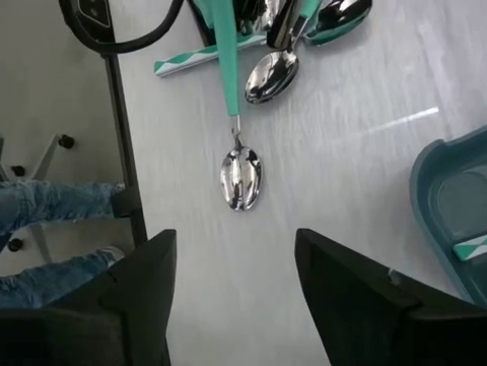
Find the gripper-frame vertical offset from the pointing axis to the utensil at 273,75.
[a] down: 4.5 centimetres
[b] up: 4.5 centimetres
[b] up: 4.5 centimetres
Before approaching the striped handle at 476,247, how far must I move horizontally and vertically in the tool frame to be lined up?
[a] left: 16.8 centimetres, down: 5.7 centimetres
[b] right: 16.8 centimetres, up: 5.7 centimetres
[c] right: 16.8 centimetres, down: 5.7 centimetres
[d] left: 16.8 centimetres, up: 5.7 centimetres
[c] right: 16.8 centimetres, down: 5.7 centimetres
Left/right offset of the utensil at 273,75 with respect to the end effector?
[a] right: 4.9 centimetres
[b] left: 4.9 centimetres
[a] right: 4.9 centimetres
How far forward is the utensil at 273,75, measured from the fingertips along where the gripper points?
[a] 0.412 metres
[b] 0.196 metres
[b] 0.196 metres
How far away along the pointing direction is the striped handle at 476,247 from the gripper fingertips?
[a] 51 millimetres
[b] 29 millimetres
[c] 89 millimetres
[c] 89 millimetres
